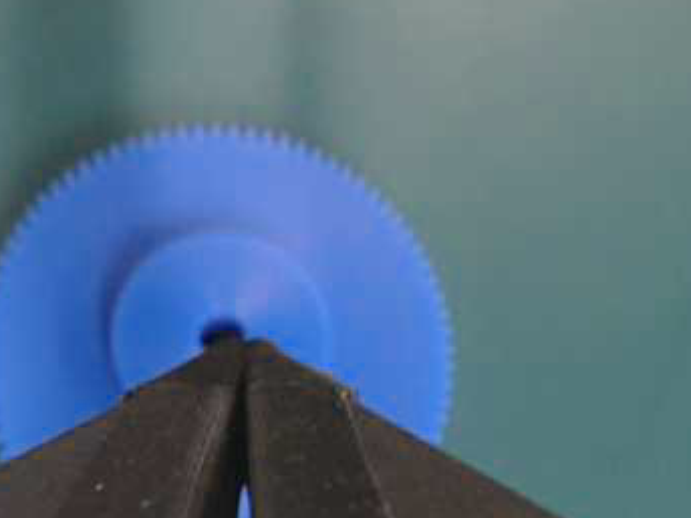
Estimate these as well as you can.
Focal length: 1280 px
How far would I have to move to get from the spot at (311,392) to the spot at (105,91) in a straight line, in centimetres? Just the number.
23.1
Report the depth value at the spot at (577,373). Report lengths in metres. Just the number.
0.342
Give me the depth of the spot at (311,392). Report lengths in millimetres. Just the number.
137
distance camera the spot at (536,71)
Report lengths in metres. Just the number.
0.374
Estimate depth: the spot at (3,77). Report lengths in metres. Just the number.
0.348
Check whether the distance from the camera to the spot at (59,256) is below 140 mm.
no
